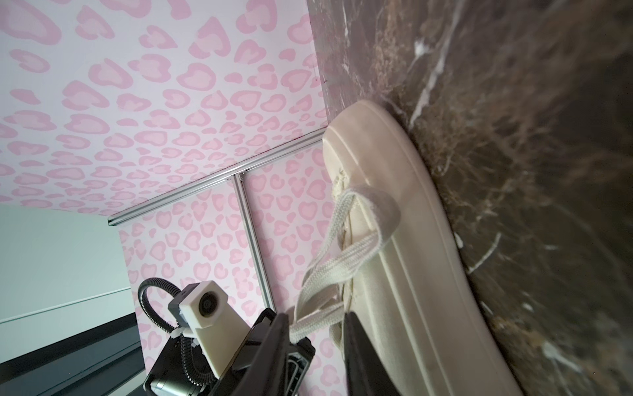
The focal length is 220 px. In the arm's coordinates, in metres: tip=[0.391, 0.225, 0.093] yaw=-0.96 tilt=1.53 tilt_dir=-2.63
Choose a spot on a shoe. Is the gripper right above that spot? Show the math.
Shoe: pixel (394, 277)
Spot straight below the gripper: (508, 266)
Offset right in the picture: about 0.012 m (measured parallel to the ground, though from here the point appears left of the landing spot)
Offset up in the picture: about -0.026 m
Picture right, in the arm's axes = (cos(yaw), sin(yaw)) = (cos(-0.96), sin(-0.96)) = (0.574, -0.819)
Picture up, in the arm's axes = (-sin(yaw), cos(yaw)) = (0.819, 0.574)
Move = offset right * picture right + offset up * picture up = 0.012 * (0.574, -0.819) + (-0.026) * (0.819, 0.574) = (-0.014, -0.025) m
Target = tip + move = (0.391, 0.225) + (-0.014, -0.025) = (0.377, 0.200) m
Distance to move = sqrt((-0.014)^2 + (-0.025)^2) = 0.029 m
Lined up (within 0.02 m)? 0.029 >= 0.02, so no
